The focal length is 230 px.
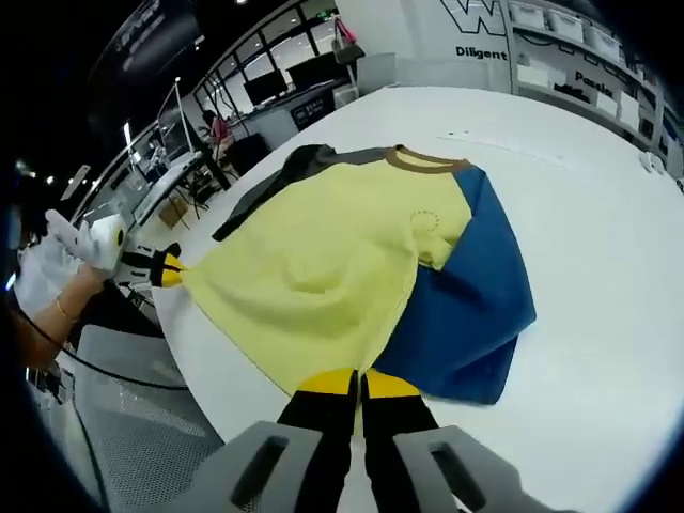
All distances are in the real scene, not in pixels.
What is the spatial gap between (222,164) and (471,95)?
3.487 metres

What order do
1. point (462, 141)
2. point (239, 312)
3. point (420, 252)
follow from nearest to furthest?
1. point (420, 252)
2. point (239, 312)
3. point (462, 141)

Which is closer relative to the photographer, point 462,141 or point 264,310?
point 264,310

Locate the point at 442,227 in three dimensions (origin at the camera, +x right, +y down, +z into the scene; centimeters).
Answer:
(9.3, -4.3, 22.3)

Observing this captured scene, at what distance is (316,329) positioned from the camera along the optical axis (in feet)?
0.630

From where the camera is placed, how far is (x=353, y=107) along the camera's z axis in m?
0.670

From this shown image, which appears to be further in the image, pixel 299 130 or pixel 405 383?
pixel 299 130

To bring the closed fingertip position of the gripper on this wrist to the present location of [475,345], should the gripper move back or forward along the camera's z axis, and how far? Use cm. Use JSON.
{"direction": "forward", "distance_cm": 2.0}

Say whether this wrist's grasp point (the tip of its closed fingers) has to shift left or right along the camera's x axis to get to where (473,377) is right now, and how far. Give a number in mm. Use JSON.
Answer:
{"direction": "right", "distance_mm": 77}

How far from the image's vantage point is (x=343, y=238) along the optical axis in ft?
0.823

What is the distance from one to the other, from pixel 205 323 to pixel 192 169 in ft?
1.570

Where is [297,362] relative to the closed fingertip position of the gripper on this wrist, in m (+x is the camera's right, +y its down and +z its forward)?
(-0.060, 0.024, 0.046)

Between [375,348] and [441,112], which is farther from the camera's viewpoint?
[441,112]

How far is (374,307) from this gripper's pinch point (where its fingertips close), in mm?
67

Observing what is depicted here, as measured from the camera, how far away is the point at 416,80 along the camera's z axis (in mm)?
760

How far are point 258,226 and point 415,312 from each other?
0.265m

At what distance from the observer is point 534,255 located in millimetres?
176

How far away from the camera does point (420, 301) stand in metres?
0.185

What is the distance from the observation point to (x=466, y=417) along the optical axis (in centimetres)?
12.2

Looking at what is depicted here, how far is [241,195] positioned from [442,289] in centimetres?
46.7

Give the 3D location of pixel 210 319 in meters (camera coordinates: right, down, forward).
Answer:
(-0.192, 0.067, 0.248)

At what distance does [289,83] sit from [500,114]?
3.948 metres

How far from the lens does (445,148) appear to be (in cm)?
33.1

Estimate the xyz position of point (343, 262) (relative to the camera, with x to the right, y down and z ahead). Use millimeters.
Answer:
(-12, -6, 227)

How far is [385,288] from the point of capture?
199 mm

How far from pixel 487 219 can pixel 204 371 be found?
1.193ft

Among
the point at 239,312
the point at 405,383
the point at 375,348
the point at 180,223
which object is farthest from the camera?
the point at 180,223
